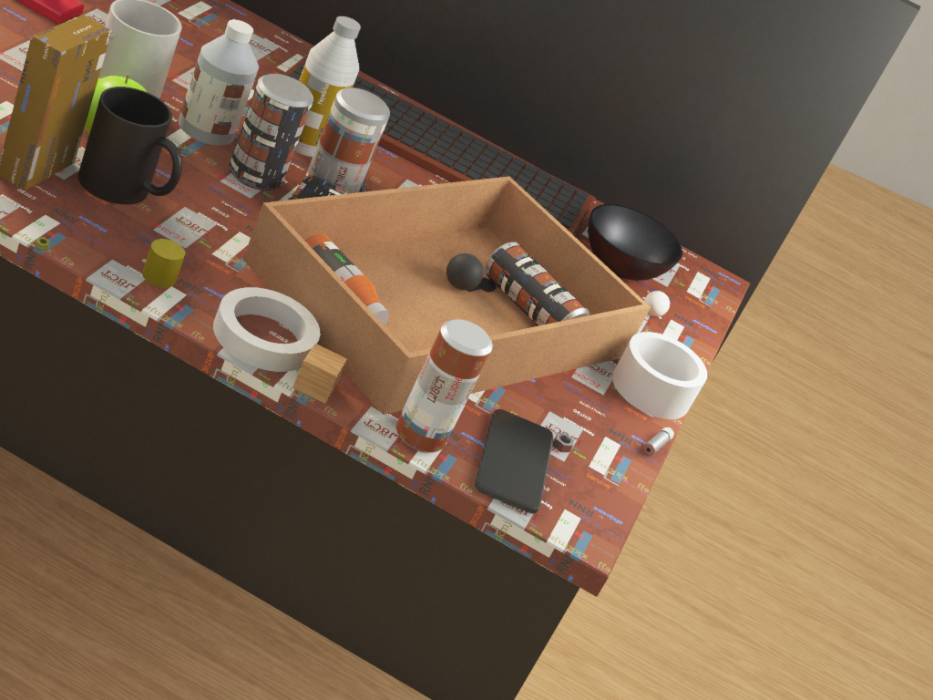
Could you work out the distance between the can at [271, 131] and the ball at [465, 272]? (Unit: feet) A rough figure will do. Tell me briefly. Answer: approx 1 foot
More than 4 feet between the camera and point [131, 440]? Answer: yep
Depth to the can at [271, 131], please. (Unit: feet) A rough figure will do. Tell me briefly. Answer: It's 6 feet away.
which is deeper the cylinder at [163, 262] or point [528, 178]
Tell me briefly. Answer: The more distant is point [528, 178].
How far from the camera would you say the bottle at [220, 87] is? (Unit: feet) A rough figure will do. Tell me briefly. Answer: It's about 6 feet away.
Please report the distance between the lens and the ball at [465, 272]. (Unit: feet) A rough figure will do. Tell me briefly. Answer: The camera is 6 feet from the ball at [465, 272].
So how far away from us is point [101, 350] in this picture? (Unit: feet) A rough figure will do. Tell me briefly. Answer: Its depth is about 9 feet.
